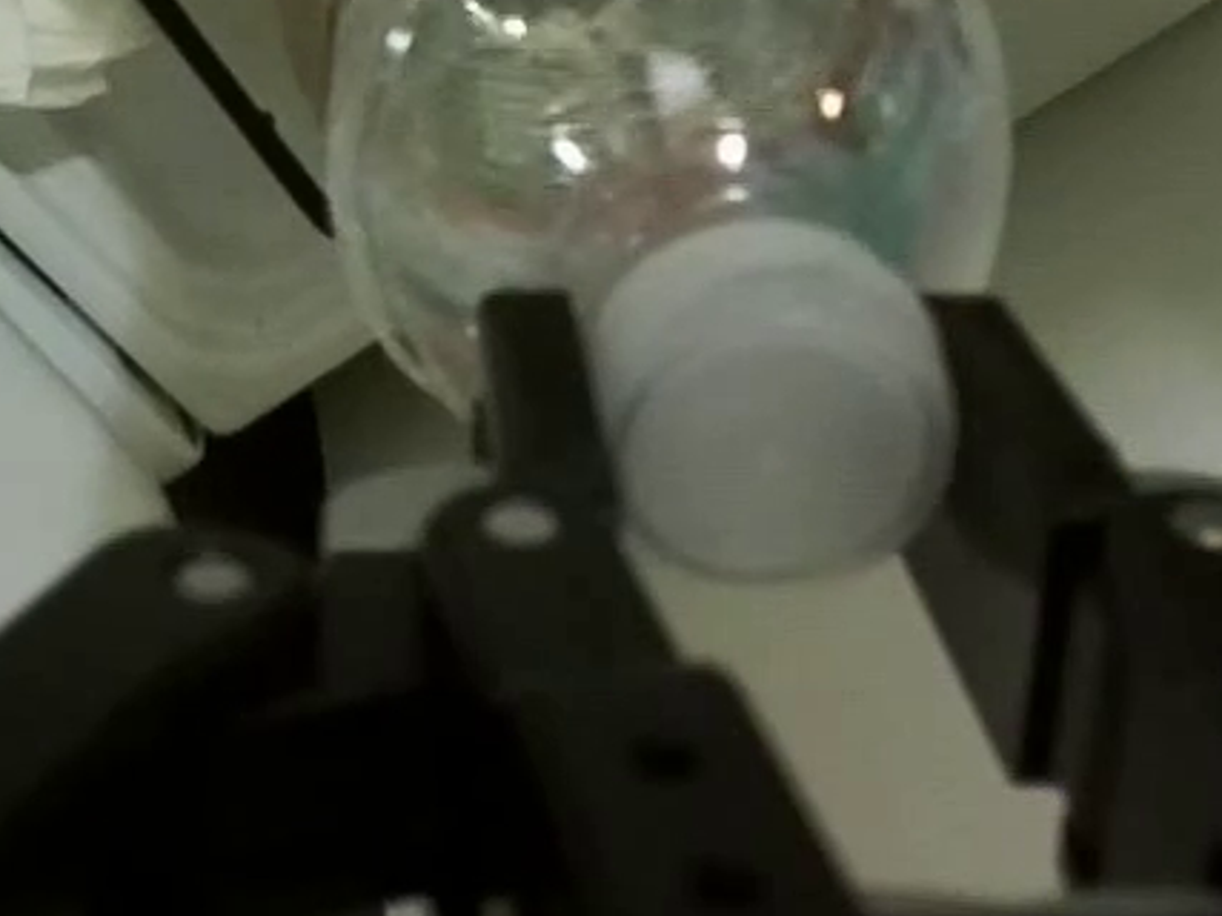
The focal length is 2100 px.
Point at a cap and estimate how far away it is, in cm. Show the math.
Location: (762, 342)
Edge pixels: (735, 220), (813, 572)
Span in pixels = √((813 − 735)² + (572 − 220)²) = 361 px
Real span ≈ 2.8 cm
Depth = focal length × real span ÷ span in pixels = 2100 × 2.8 ÷ 361 = 16.3 cm
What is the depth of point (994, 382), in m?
0.150
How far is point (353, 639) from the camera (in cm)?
12.3
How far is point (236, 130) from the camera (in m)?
0.518
